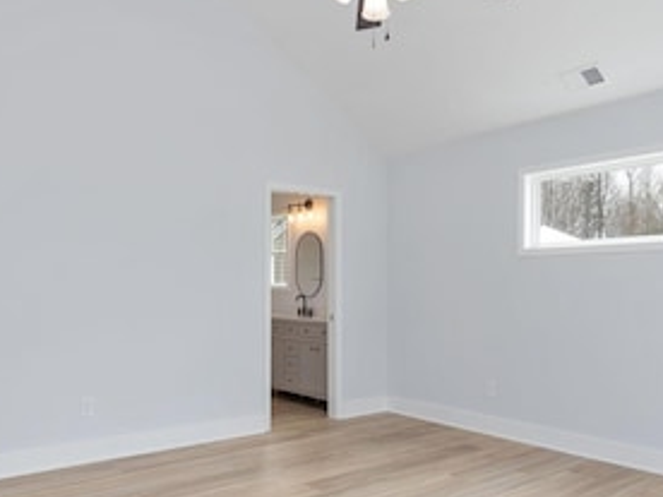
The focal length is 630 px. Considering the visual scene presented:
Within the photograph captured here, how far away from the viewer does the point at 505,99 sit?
4.90 metres

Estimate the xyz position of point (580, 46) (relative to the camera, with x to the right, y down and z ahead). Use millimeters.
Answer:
(1619, -1292, 4125)

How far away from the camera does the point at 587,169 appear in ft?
15.5

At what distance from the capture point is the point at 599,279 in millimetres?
4546

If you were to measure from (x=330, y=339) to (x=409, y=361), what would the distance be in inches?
31.6

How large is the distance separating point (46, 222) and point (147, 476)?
72.0 inches

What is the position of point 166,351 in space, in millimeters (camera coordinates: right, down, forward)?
(-1243, 801, 4744)

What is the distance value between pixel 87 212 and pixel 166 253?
25.1 inches

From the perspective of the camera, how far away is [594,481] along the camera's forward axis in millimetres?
3889

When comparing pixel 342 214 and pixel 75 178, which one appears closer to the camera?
pixel 75 178

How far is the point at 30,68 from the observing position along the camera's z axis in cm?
427

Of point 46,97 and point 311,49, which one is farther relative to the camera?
point 311,49

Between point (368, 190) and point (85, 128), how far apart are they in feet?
8.78

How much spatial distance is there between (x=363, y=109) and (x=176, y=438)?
3.25 m

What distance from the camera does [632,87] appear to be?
430 cm

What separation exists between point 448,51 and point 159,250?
2.59m

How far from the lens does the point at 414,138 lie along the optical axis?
5839 mm

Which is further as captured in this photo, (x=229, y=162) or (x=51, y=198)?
(x=229, y=162)

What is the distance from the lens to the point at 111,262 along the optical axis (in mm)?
4538

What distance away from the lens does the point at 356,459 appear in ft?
14.4

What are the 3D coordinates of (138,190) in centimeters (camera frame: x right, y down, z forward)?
(-141, -40, 468)
